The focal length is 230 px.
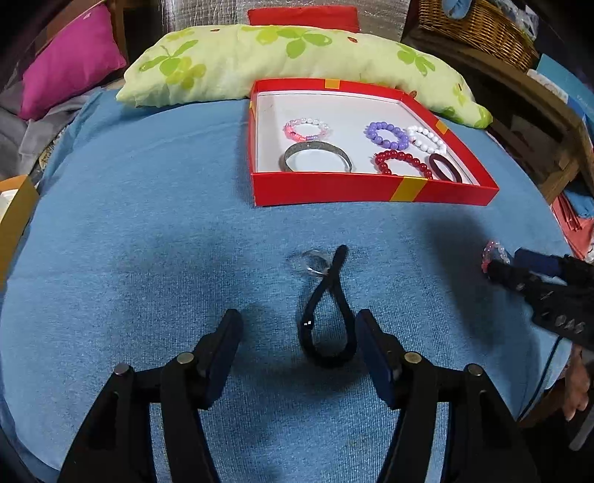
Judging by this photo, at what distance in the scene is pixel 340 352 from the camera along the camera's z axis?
11.9 cm

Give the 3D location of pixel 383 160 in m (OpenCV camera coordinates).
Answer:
(0.085, -0.092, 0.199)

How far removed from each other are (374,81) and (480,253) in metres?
0.327

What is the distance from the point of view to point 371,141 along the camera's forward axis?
0.227m

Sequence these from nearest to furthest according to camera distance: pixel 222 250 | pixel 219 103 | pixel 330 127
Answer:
pixel 222 250, pixel 330 127, pixel 219 103

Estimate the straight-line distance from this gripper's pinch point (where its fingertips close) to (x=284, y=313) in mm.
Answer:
7

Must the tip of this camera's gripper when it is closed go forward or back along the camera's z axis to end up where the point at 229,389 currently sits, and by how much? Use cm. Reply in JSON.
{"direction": "back", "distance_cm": 2.5}

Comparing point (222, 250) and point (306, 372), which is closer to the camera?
point (306, 372)

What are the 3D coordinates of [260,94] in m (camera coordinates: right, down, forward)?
(-0.057, -0.252, 0.292)

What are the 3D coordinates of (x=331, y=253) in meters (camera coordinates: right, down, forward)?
(0.023, -0.001, 0.151)

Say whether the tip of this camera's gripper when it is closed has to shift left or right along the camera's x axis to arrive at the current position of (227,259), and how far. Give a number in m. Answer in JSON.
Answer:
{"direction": "left", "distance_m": 0.045}

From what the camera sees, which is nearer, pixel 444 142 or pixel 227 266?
pixel 227 266

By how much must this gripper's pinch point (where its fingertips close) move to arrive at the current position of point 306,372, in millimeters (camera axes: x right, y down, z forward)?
(6, 29, -17)

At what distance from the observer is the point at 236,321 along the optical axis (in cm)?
10.8

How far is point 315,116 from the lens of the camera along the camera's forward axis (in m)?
0.255

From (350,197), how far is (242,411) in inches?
6.48

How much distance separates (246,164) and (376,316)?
0.171 metres

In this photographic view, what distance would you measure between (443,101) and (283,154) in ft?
1.270

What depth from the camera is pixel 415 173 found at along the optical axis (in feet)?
0.666

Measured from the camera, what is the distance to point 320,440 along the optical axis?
0.312 feet

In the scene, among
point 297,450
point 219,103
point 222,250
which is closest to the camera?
point 297,450

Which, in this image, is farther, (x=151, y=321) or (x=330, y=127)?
(x=330, y=127)

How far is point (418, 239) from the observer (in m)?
0.162

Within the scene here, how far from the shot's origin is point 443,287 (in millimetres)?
141

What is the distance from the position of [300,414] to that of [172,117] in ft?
1.301

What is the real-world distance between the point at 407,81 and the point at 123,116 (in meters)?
0.542

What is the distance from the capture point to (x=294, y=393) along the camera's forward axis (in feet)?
0.352
